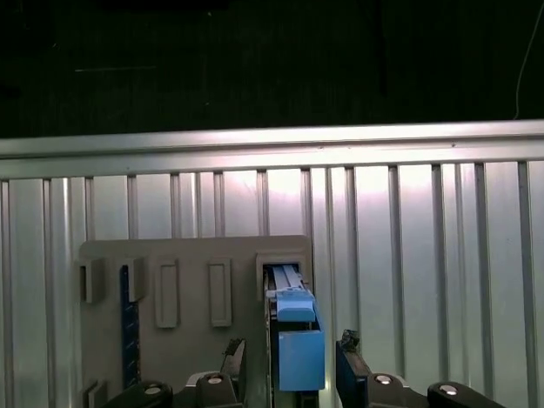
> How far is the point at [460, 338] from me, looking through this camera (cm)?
around 31.2 centimetres
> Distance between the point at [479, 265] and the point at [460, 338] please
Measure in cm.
around 6.9 centimetres
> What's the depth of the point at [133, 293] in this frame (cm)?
around 28.0 centimetres
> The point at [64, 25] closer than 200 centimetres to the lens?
yep
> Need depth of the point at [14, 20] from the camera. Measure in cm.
around 107.6 centimetres
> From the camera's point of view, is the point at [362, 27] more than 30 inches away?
yep
